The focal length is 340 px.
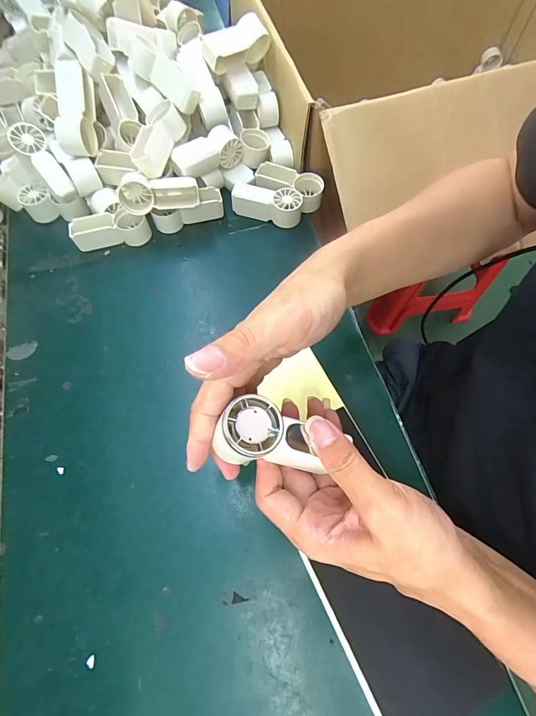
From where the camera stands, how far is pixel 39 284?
42.6 cm

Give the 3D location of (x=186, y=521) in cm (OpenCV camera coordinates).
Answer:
(-7.7, 15.4, 32.1)

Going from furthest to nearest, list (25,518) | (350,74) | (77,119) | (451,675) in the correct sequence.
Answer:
(350,74) → (77,119) → (25,518) → (451,675)

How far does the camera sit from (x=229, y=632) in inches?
11.39

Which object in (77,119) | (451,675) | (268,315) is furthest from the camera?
(77,119)

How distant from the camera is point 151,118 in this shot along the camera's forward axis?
0.424 m

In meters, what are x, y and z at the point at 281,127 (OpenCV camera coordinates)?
(0.019, -0.332, 0.491)

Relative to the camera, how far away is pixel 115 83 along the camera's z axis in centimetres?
41.8

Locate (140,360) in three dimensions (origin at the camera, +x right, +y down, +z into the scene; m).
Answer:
(-0.142, 0.003, 0.382)

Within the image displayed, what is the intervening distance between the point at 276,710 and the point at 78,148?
1.943 feet

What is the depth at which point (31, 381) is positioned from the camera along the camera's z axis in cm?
37.4

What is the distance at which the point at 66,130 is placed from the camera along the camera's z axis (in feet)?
1.303

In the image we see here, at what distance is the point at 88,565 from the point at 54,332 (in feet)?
0.827

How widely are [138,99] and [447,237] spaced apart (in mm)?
421

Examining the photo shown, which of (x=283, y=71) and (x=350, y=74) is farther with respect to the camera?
(x=350, y=74)

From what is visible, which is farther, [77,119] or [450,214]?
[77,119]

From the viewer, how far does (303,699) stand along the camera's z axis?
27.3 centimetres

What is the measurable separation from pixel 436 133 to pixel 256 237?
0.247 meters

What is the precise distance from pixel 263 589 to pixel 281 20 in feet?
3.391

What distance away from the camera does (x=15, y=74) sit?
492 mm

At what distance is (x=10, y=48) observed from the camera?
567 mm

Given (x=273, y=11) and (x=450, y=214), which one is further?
(x=273, y=11)

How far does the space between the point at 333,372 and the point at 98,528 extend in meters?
0.275
